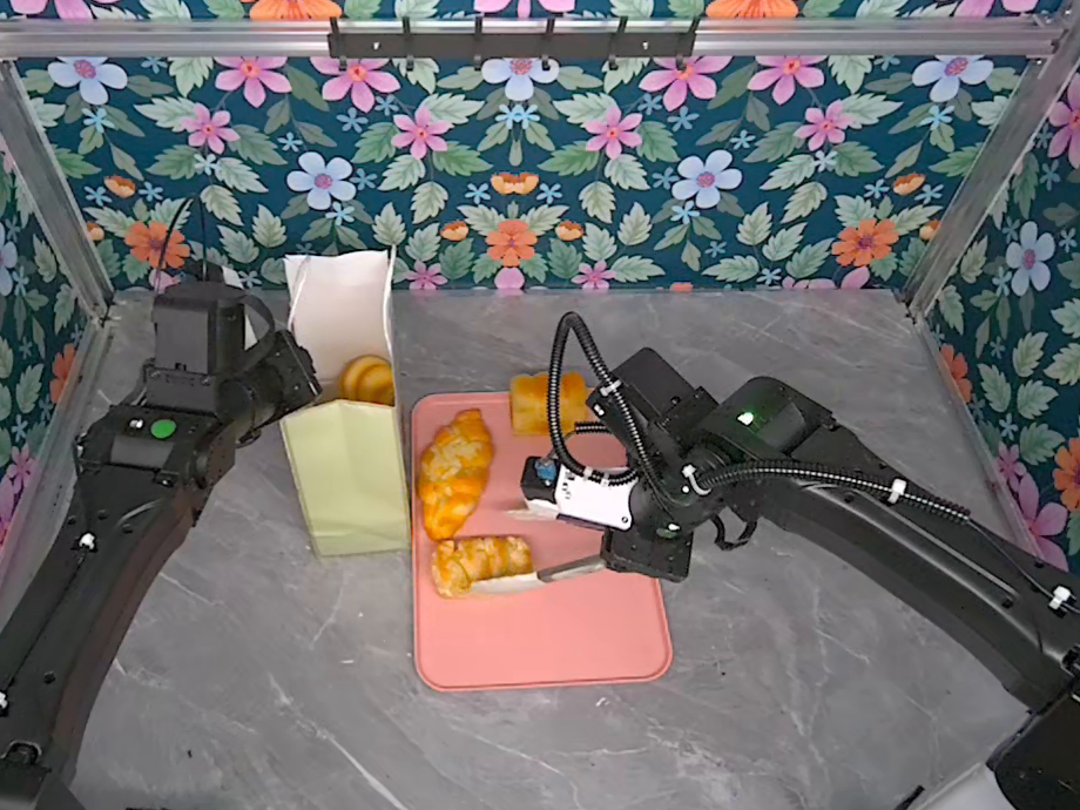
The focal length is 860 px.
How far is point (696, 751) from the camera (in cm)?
84.4
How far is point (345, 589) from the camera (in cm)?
95.3
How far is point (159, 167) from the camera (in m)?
1.103
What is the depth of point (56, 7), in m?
0.936
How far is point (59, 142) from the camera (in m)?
1.077
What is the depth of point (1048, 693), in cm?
44.5
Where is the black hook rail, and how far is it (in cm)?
(407, 44), 93.4 cm
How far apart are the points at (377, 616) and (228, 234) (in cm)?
57.3
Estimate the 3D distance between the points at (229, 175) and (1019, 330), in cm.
100.7
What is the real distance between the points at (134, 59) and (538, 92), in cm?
47.1
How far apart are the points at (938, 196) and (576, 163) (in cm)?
48.5
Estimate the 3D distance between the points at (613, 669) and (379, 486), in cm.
30.7
